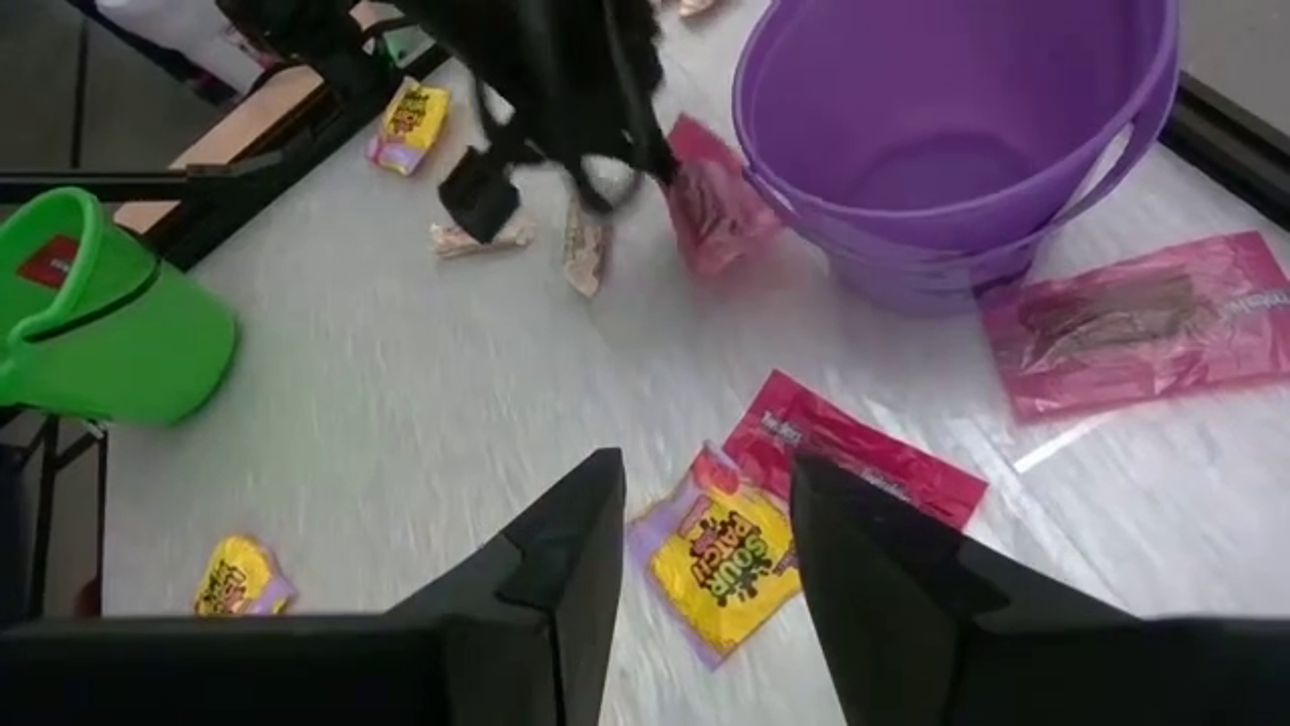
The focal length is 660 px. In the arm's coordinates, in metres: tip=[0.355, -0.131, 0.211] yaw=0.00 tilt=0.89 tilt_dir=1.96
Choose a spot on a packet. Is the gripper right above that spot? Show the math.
Packet: pixel (710, 202)
Spot straight below the gripper: (879, 601)
Error right in the image ≈ -0.056 m
Error up in the image ≈ 0.209 m
Image right, in the arm's axes = (cos(yaw), sin(yaw)) = (cos(0.00), sin(0.00)) = (1.000, 0.000)
Image up, in the arm's axes = (-sin(yaw), cos(yaw)) = (0.000, 1.000)
Move = error right * image right + error up * image up = -0.056 * (1.000, 0.000) + 0.209 * (0.000, 1.000) = (-0.056, 0.209) m
Target = tip + move = (0.355, -0.131) + (-0.056, 0.209) = (0.299, 0.078) m
Distance to move = sqrt((-0.056)^2 + 0.209^2) = 0.216 m
Lined up (within 0.02 m)? 0.216 >= 0.02, so no
